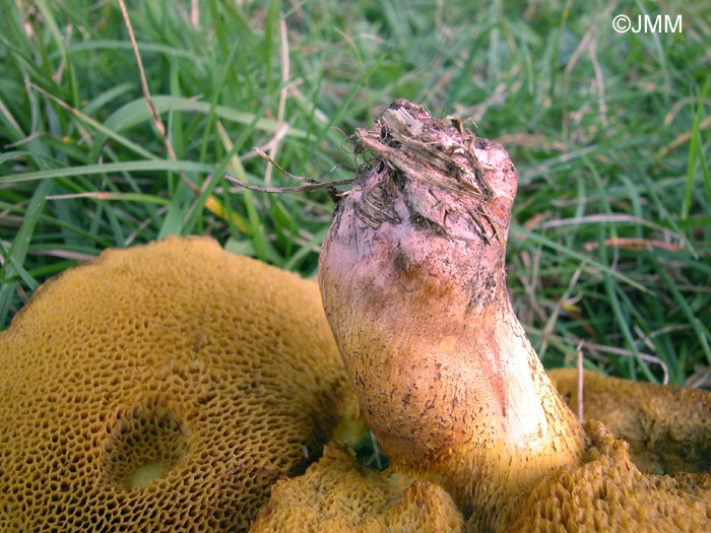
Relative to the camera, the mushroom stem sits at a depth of 115 millimeters.
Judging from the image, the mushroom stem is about 65 millimeters long.
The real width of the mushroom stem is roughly 27 millimeters.
